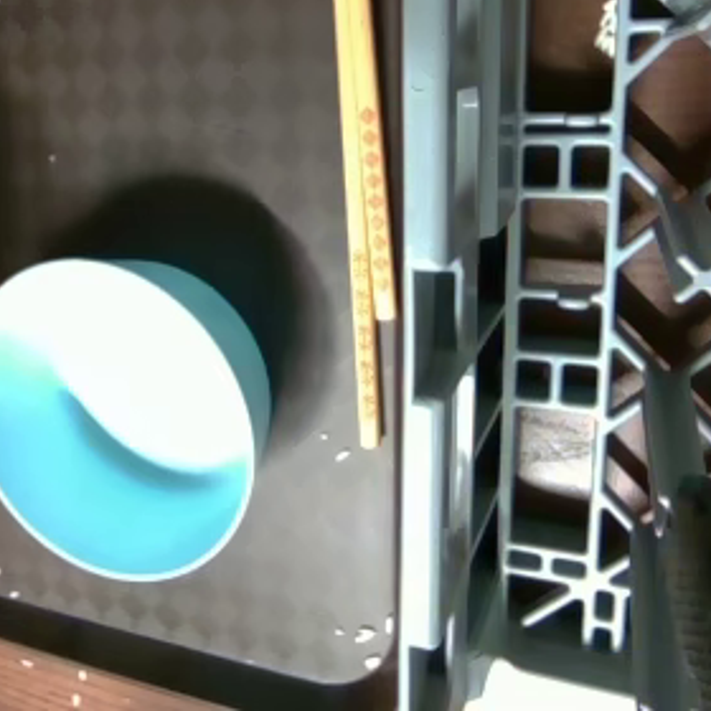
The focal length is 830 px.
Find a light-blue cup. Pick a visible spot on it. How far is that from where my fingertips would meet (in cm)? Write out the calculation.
Where the fingertips would meet: pixel (241, 551), depth ≈ 9.5 cm
Light-blue cup: pixel (112, 356), depth ≈ 32.3 cm
Forward = object depth - fingertip depth = 32.3 - 9.5 = 22.8 cm
Right of the fingertips ≈ -5.1 cm
Down from the fingertips ≈ 0.7 cm
Straight-line distance = √(forward² + right² + down²) = √(22.8² + (-5.1)² + 0.7²) = 23.4 cm
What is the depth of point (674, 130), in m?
0.236
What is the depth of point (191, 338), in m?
0.305
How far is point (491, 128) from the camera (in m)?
0.206
